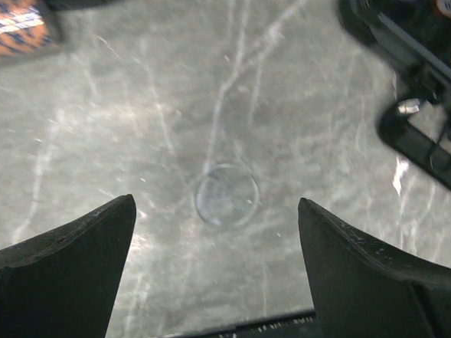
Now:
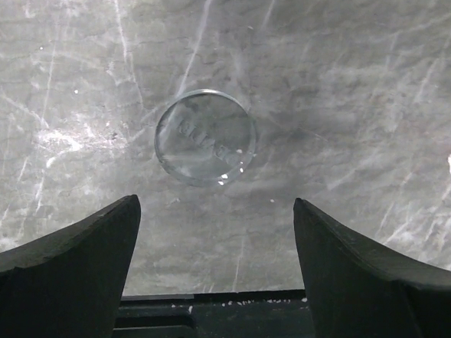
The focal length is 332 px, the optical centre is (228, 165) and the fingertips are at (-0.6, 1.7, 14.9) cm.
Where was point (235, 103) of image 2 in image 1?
[241, 171]
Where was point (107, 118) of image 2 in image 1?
[162, 193]
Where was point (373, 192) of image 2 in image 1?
[348, 217]
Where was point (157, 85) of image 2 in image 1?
[191, 168]
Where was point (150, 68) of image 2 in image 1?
[186, 158]
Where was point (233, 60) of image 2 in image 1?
[235, 145]
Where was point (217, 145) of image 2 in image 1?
[234, 199]
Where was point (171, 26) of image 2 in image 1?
[195, 132]
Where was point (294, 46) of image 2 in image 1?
[270, 131]
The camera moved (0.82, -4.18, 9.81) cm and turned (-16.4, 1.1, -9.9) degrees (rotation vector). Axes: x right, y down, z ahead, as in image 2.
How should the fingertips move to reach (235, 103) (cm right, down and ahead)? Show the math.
Match in image 1: (241, 171)
Lens distortion: small
Corrected for the turn = (241, 171) rotated by (16.4, -1.1, 9.9) degrees = (242, 76)
Parallax in y = 76 - 103 = -27 px
Pixels from centre = 76 - 165 = -89 px
Depth = (focal length · move down - pixels from centre · move ahead) / parallax = (332 · (-4.18) - (-89) · 9.81) / (-27) = (-1387.76 - (-873.09)) / (-27) = -514.67 / (-27) = 19.1 cm
Right of the camera = (x - centre x) · depth / focal length = (235 - 228) · 19.1 / 332 = 0.4 cm
Down from the camera = (y - centre y) · depth / focal length = (103 - 165) · 19.1 / 332 = -3.6 cm
Offset = (right, down, depth) - fingertips = (0.4, -3.6, 19.1) - (-0.6, 1.7, 14.9) = (1.0, -5.3, 4.2) cm
Between the fingers? no
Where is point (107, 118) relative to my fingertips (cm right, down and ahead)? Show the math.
Match in image 1: (162, 193)
Lens distortion: small
Corrected for the turn = (162, 193) rotated by (16.4, -1.1, 9.9) degrees = (158, 85)
Parallax in x = 158 - 107 = 51 px
Pixels from centre = 158 - 228 = -70 px
Depth = (focal length · move right - pixels from centre · move ahead) / parallax = (332 · 0.82 - (-70) · 9.81) / 51 = (272.24 - (-686.7)) / 51 = 958.94 / 51 = 18.8 cm
Right of the camera = (x - centre x) · depth / focal length = (107 - 228) · 18.8 / 332 = -6.9 cm
Down from the camera = (y - centre y) · depth / focal length = (118 - 165) · 18.8 / 332 = -2.7 cm
Offset = (right, down, depth) - fingertips = (-6.9, -2.7, 18.8) - (-0.6, 1.7, 14.9) = (-6.3, -4.4, 3.9) cm
Between the fingers? no
